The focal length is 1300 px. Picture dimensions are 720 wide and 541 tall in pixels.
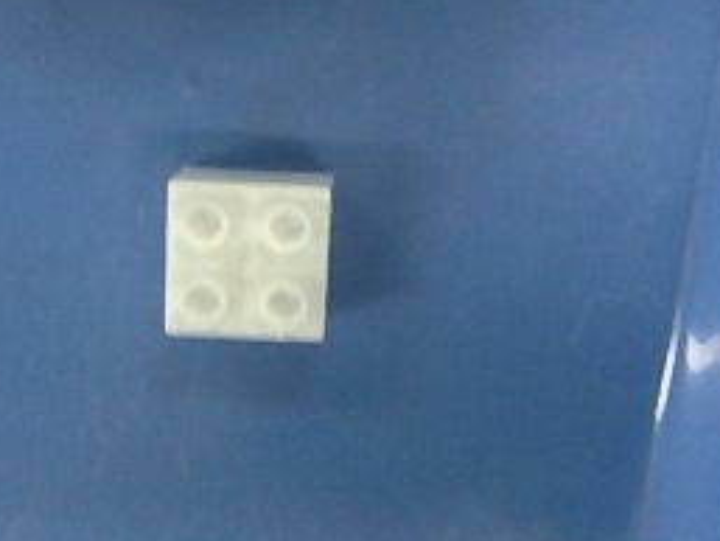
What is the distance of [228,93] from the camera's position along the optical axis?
0.891 feet

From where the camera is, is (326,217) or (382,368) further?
(382,368)

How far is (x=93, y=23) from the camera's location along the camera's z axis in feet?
0.883

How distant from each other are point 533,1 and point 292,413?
103mm

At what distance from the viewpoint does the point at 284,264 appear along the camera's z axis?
25.9 cm

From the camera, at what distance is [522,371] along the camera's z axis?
11.19 inches

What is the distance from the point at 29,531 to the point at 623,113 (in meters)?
0.161

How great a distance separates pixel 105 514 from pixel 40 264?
5.9 centimetres

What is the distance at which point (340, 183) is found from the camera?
10.85 inches

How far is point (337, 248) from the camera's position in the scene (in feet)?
0.915

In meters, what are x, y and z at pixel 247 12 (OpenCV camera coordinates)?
(-0.023, -0.053, 0.268)

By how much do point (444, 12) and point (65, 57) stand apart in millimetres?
79

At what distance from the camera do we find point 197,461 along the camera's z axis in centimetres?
29.1

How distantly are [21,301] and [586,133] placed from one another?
0.126m

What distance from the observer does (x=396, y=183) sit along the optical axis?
27.5cm

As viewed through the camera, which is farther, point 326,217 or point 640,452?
point 640,452

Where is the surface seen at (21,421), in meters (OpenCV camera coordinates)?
(-0.074, 0.033, 0.290)

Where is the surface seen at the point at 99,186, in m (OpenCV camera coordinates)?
(-0.055, -0.018, 0.277)

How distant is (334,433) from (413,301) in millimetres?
35

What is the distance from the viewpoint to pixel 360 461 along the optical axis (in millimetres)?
290
